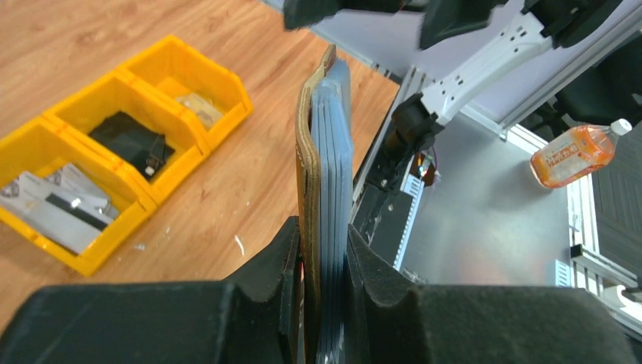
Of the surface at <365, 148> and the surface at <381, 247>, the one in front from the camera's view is the surface at <381, 247>.
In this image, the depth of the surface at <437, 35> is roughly 15.5 cm.
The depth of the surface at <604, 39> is 64.1 cm.
